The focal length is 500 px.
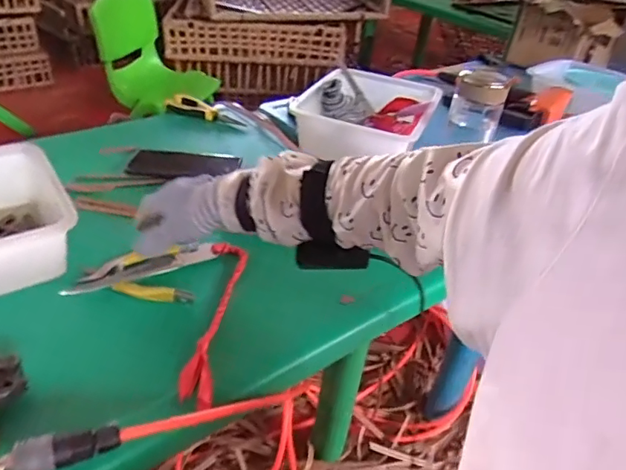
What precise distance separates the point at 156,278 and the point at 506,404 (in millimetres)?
447

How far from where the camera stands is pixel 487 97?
27.08 inches

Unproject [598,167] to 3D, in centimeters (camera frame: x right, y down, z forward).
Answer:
(12.2, -2.9, 21.5)

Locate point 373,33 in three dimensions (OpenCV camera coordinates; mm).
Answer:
(276, -921, 2302)

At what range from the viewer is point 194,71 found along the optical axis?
1.905 m

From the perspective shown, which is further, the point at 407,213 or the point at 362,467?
the point at 362,467

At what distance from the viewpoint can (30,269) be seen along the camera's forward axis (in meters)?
0.552

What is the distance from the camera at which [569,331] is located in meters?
0.210

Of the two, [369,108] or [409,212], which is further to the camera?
[369,108]

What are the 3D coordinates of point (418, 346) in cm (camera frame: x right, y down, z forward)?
(25.0, 26.4, 119.2)

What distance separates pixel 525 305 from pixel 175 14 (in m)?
1.923

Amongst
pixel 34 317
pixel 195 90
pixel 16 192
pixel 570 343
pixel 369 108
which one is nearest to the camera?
pixel 570 343

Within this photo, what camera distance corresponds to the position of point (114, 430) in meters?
0.405

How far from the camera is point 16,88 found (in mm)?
2370

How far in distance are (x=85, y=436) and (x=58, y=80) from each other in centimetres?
250.3

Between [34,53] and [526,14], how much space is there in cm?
213.2

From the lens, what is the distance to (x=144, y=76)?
5.627 ft

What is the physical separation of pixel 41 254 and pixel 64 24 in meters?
2.379

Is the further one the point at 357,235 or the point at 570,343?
the point at 357,235

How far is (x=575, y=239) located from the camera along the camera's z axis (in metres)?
0.222

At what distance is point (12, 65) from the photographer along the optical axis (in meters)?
2.292

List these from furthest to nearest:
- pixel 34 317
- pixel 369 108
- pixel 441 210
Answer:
pixel 369 108 → pixel 34 317 → pixel 441 210

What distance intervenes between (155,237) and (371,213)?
23.7 cm
